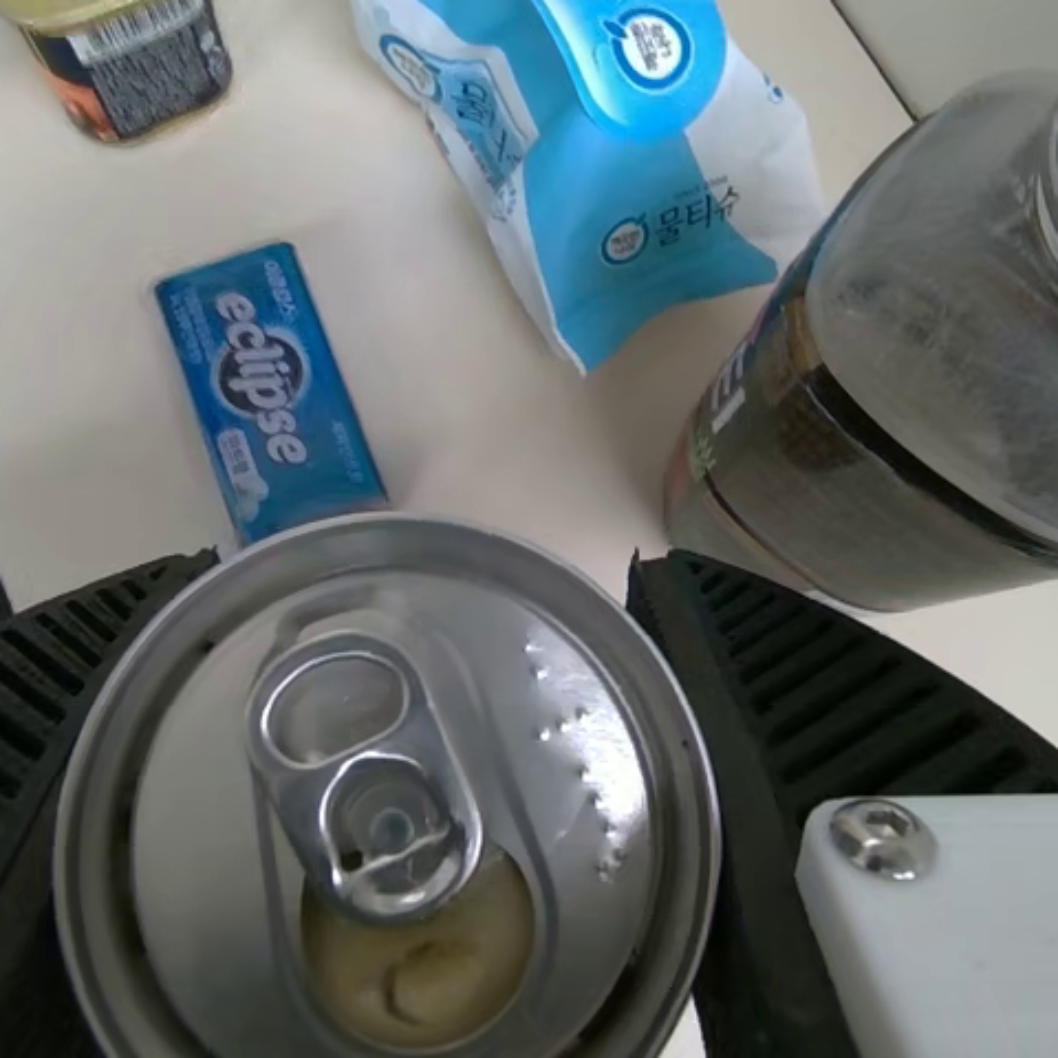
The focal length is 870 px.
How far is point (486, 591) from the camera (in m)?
0.09
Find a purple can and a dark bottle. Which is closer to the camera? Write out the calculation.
Purple can: pixel (393, 794), depth: about 7.5 cm
Dark bottle: pixel (933, 353), depth: about 11.8 cm
Compare the depths: 7.5 < 11.8
Closer to the camera: purple can
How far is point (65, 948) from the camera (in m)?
0.07
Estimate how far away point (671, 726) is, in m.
0.08
